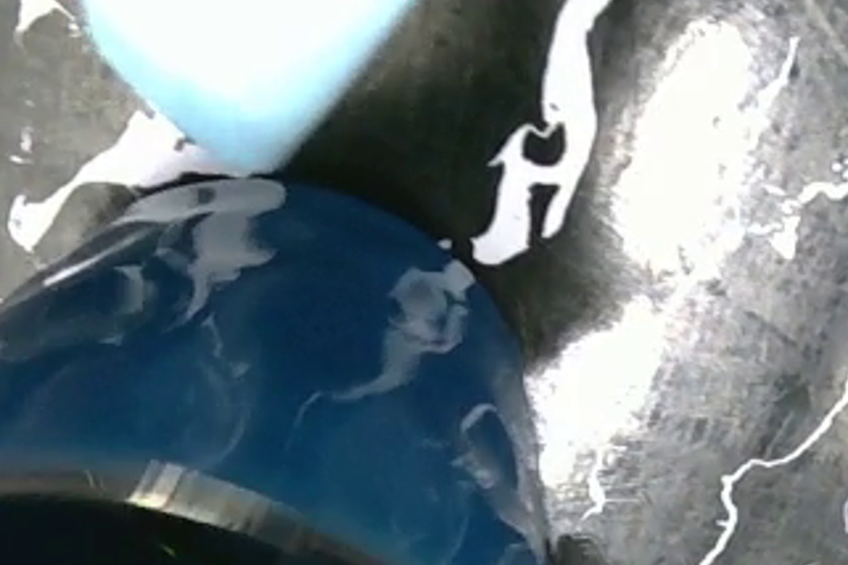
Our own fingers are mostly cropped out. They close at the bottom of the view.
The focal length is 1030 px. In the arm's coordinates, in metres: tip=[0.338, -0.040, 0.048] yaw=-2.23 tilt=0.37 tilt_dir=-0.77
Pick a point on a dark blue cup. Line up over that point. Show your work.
Dark blue cup: at (239, 434)
Going straight down, the gripper lands at: (526, 549)
Offset right in the image: about -0.028 m
Offset up in the image: about 0.043 m
Image right, in the arm's axes = (cos(yaw), sin(yaw)) = (cos(-2.23), sin(-2.23)) = (-0.612, -0.790)
Image up, in the arm's axes = (-sin(yaw), cos(yaw)) = (0.790, -0.612)
Move = offset right * image right + offset up * image up = -0.028 * (-0.612, -0.790) + 0.043 * (0.790, -0.612) = (0.051, -0.004) m
Goal = tip + move = (0.338, -0.040) + (0.051, -0.004) = (0.389, -0.044) m
Length of the move = sqrt(0.051^2 + (-0.004)^2) = 0.051 m
Lined up before moving (within 0.02 m)? 0.051 >= 0.02, so no
